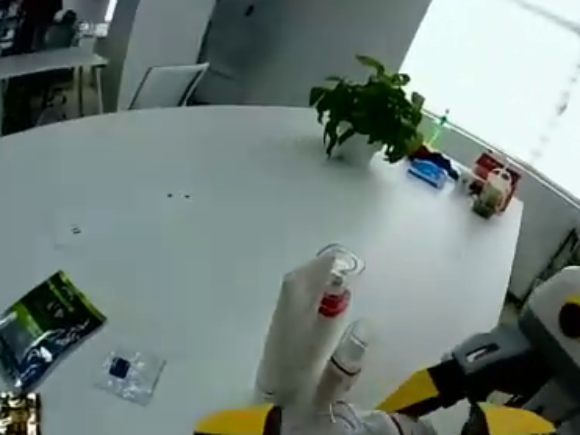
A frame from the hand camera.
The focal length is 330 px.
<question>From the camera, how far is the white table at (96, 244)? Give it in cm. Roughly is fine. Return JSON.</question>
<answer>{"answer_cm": 45}</answer>
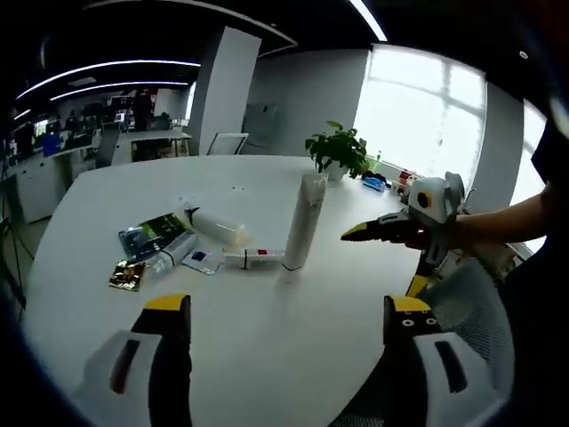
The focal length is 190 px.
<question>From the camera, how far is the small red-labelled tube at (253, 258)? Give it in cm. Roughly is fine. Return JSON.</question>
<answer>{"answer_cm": 31}</answer>
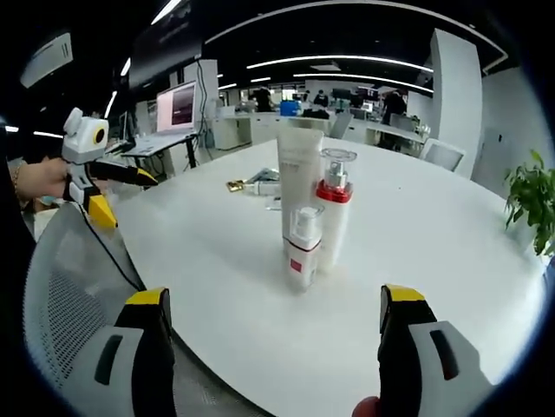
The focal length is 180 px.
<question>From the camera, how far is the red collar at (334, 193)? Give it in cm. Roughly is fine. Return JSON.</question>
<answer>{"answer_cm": 18}</answer>
